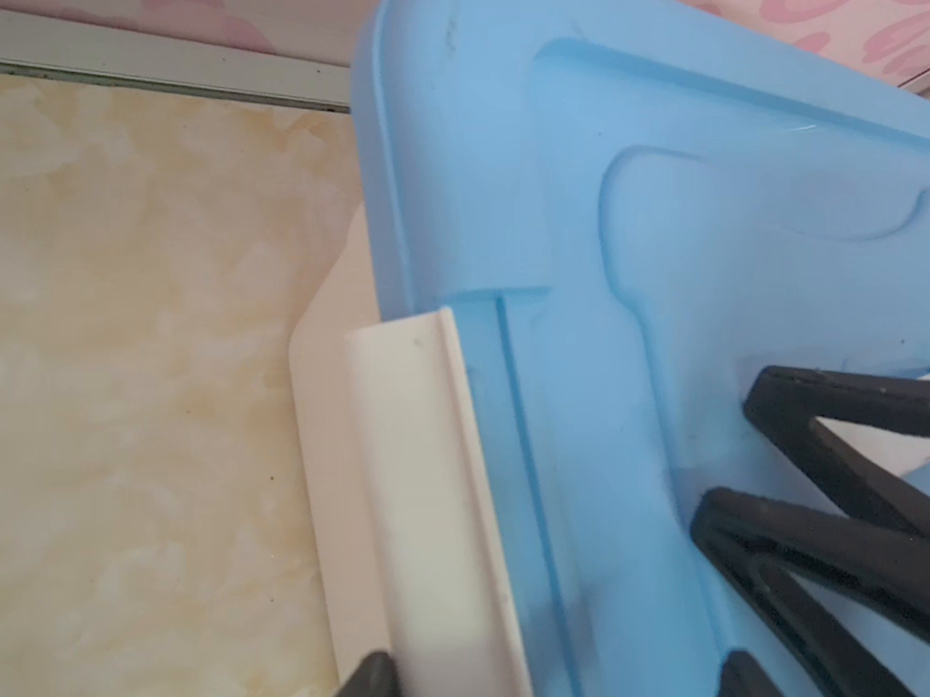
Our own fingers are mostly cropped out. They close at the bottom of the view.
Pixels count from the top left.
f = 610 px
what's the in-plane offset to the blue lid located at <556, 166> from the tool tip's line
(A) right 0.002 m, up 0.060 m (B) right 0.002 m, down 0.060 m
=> A
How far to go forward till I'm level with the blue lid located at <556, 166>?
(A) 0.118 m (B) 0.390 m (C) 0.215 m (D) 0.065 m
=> D
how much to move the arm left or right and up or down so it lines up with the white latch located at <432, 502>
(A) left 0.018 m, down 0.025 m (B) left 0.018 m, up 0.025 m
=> B
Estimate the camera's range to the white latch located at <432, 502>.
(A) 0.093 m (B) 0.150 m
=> A
